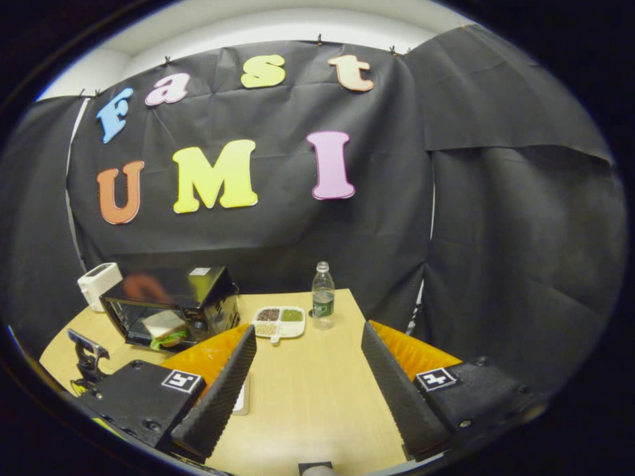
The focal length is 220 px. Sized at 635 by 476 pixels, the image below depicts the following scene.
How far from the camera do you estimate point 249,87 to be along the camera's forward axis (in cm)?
67.0

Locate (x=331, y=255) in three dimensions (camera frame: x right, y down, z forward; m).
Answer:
(0.054, 0.079, 0.837)

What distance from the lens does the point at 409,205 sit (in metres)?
0.805

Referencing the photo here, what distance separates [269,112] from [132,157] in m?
0.661

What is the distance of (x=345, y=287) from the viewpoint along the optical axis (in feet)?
2.862

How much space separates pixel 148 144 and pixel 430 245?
4.345ft

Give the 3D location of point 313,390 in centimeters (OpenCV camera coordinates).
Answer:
(0.1, 36.3, 34.5)

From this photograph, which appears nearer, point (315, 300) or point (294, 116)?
point (315, 300)

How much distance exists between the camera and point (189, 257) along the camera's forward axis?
76.7cm

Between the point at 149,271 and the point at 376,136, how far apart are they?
38.96 inches

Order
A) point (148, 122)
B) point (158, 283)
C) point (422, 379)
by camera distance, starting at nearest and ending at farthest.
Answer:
point (422, 379) → point (158, 283) → point (148, 122)

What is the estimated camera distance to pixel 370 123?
0.722 metres

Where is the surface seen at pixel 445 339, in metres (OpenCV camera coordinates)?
(0.556, 0.480, 0.702)

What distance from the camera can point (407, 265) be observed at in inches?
34.18

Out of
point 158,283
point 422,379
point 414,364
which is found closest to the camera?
point 422,379

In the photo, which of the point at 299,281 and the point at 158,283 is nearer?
the point at 158,283

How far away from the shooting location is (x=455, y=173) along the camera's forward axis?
0.638 metres

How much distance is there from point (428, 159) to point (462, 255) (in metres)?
0.447

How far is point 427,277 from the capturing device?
85.6cm

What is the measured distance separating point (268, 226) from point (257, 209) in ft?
0.275

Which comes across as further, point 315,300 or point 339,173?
point 339,173

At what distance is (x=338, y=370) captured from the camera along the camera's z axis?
1.332 ft

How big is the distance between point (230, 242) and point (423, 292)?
87.1 centimetres
